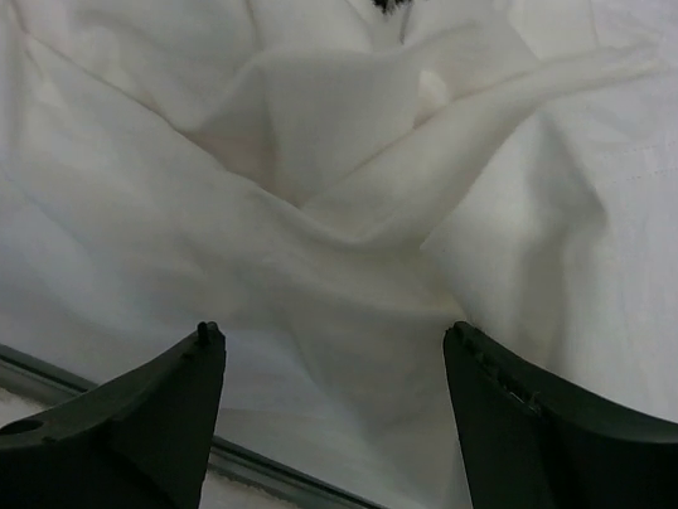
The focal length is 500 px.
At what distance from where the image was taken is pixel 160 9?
0.490 feet

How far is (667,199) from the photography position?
0.165 m

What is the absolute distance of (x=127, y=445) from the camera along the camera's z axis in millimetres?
80

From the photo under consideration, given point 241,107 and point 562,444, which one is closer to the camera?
point 562,444

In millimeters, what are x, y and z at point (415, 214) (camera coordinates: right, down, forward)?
(23, -12, 152)

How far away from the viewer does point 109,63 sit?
0.167 meters

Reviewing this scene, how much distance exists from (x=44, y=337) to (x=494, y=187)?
0.187m

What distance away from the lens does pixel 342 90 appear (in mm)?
145

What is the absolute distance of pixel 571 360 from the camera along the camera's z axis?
144mm

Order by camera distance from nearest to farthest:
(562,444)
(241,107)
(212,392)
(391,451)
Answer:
1. (562,444)
2. (212,392)
3. (241,107)
4. (391,451)

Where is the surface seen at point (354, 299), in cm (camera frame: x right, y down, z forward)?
(0.5, 1.5, 16.1)

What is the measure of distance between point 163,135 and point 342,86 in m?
0.063

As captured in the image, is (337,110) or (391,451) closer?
(337,110)

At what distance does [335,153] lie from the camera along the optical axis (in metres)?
0.155

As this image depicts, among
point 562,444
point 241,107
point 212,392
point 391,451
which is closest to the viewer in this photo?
point 562,444

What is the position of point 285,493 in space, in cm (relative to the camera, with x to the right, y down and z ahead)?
(-2.4, 10.5, 21.6)

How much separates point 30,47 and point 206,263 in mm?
97

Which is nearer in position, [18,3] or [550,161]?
[550,161]

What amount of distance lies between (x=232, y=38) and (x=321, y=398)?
5.07 inches

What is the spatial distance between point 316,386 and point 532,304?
3.27 inches

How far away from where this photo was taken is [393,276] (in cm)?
16.1

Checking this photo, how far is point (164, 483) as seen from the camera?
0.096 m
